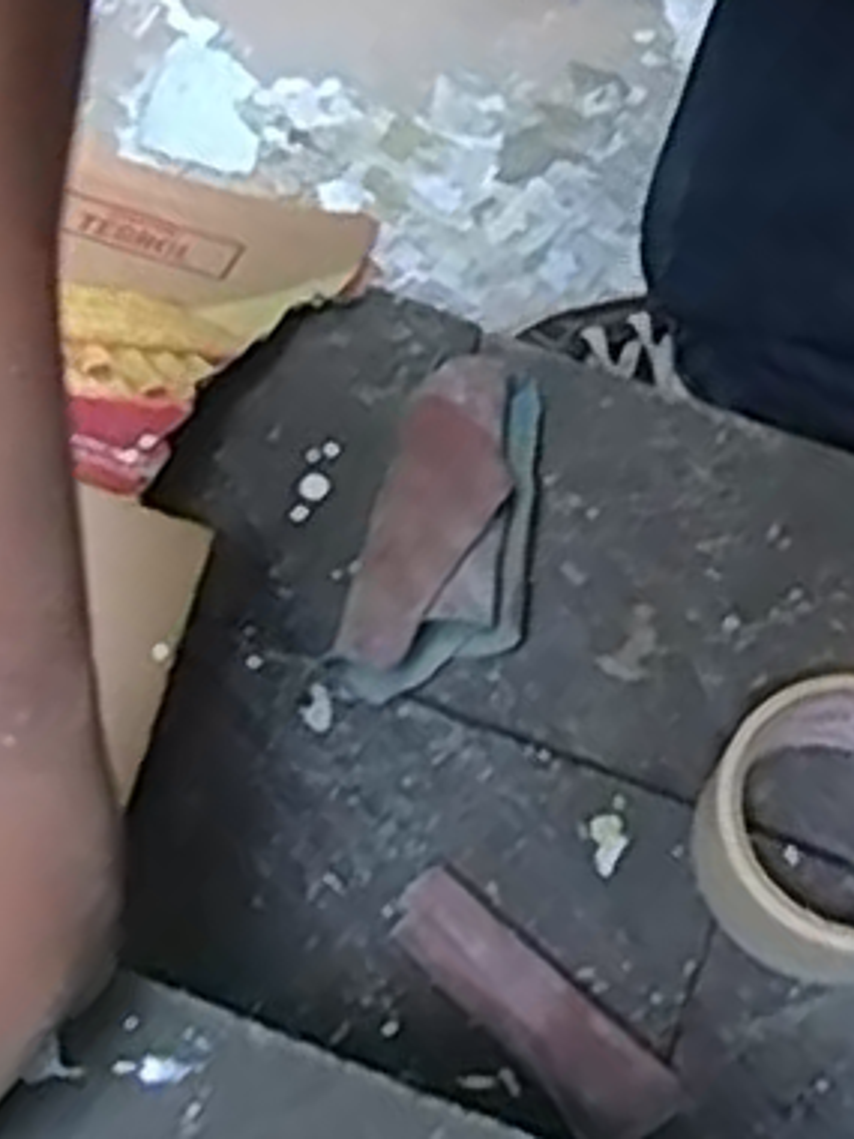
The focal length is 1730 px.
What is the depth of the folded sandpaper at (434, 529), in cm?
60.7
